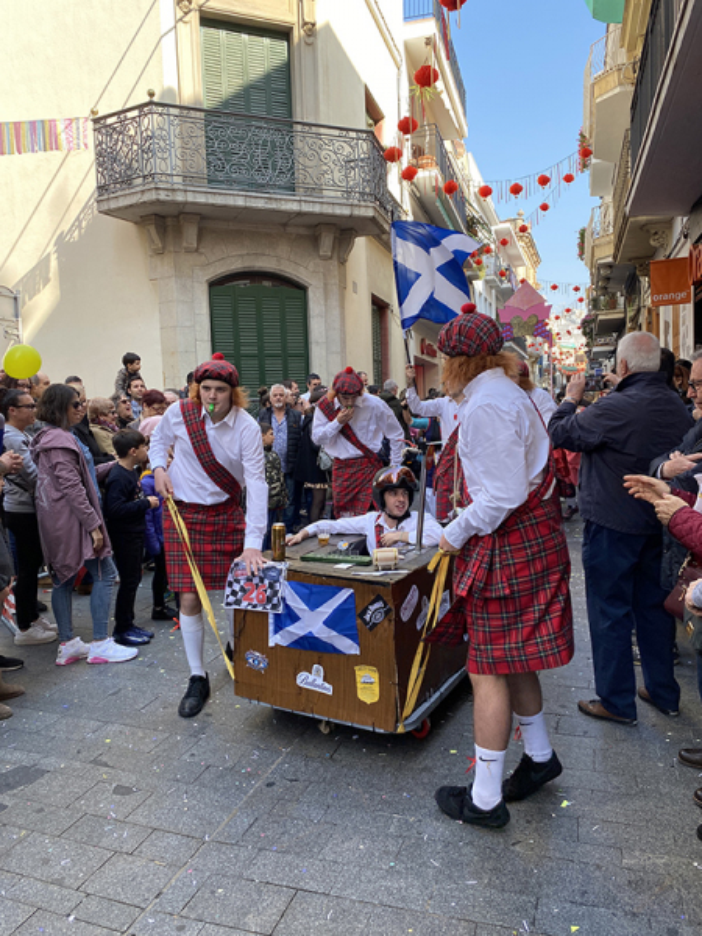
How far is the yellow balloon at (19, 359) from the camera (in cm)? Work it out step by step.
Opposite edges: (2, 361), (41, 361)
True size ~ 32.3 cm
Size in the image = 41 - 2 = 39 px
Focal length ~ 680 px
Depth = focal length * true size / size in the image = 680 * 32.3 / 39 = 563.2 cm
